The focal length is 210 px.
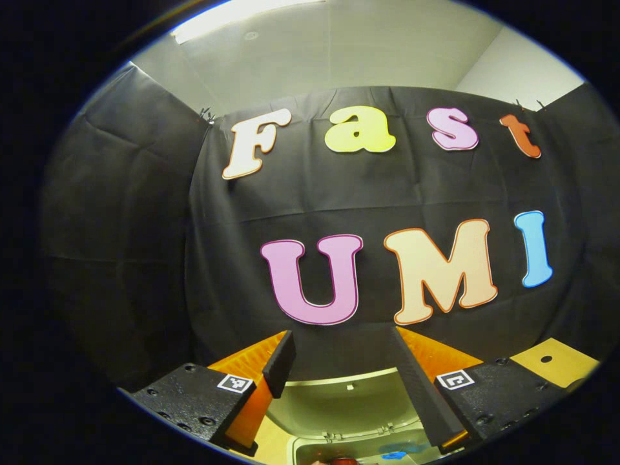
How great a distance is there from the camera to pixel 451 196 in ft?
1.582

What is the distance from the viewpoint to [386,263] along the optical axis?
50.7cm

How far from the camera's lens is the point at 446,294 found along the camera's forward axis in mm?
449

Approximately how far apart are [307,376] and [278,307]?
12.05 inches

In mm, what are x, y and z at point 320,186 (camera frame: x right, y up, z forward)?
(26, 149, 582)

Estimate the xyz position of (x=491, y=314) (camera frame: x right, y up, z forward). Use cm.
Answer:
(54.1, -28.8, 40.1)

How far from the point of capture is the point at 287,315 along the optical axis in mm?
568

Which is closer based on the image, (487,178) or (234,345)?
(487,178)

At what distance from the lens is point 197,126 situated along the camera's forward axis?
0.702m

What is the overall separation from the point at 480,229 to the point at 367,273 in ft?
1.207

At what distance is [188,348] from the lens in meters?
0.612

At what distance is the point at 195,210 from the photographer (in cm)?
70.7

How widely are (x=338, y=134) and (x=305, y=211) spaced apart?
31.2cm

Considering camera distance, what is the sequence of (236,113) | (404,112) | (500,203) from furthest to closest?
(236,113)
(404,112)
(500,203)

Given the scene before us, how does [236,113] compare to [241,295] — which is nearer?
[241,295]

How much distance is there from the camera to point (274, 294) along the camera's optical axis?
22.90 inches

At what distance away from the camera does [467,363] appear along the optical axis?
2.28 inches

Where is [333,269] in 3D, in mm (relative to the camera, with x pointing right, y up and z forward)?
(61, -112, 539)

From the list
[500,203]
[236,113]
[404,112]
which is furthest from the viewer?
[236,113]

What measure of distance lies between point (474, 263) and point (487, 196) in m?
0.241

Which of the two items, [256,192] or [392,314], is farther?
[256,192]

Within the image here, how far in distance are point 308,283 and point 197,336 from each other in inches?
22.38

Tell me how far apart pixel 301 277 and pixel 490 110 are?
1063mm
